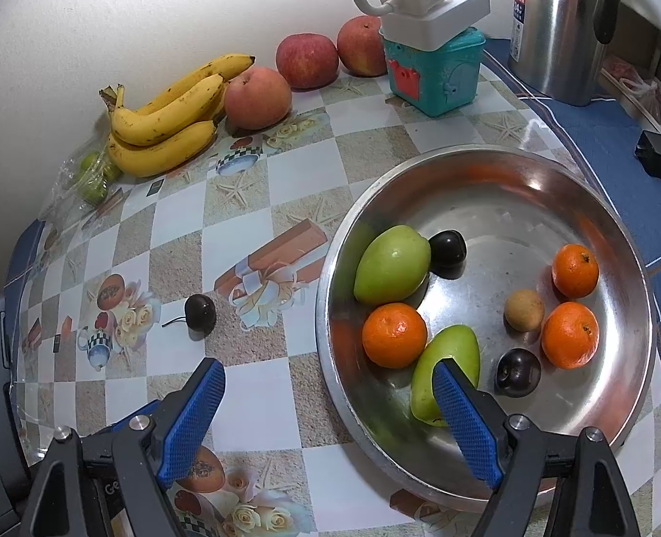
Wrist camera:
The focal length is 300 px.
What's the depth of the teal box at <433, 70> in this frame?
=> 19.9 centimetres
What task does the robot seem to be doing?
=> It seems to be sorting or moving fruit around a metal bowl on a table.
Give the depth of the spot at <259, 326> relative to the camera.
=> 20.2 centimetres
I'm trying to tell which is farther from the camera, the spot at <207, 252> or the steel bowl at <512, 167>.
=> the spot at <207, 252>
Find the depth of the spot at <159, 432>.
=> 6.4 centimetres
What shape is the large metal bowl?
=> The large metal bowl is round.
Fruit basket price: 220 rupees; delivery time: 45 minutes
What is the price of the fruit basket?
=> 220 rupees
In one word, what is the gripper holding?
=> Nothing
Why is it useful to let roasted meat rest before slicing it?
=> Resting helps the meat keep more of its juices when it is cut.
